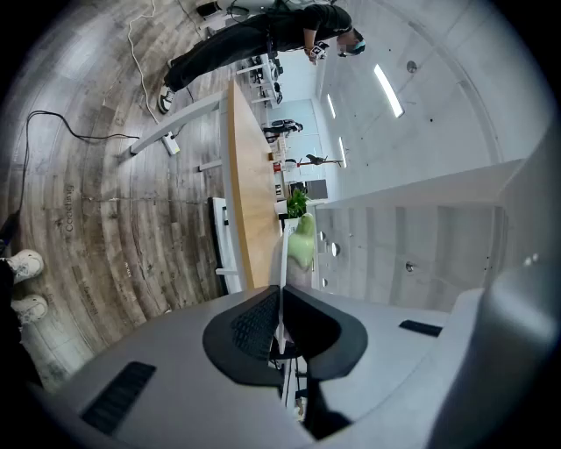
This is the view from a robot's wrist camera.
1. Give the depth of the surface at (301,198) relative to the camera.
It's roughly 0.98 m from the lens.
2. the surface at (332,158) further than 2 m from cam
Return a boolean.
True
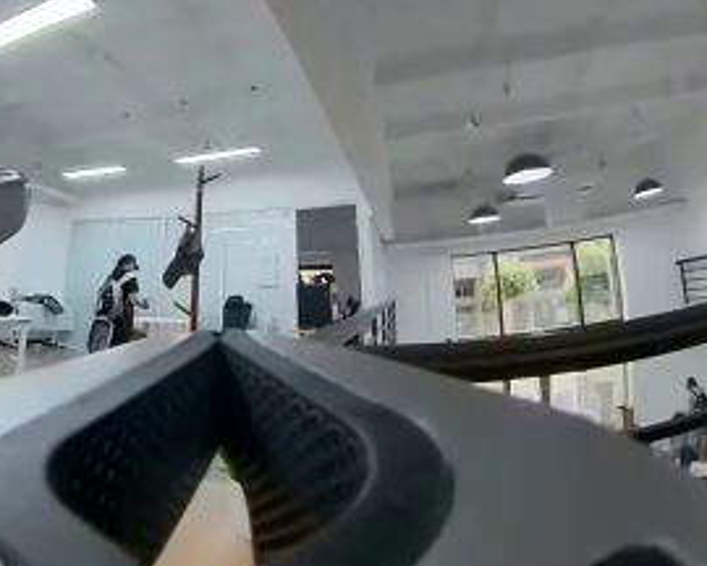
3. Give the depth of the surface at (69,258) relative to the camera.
It's roughly 5.88 m from the lens.
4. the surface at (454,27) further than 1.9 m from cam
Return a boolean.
True
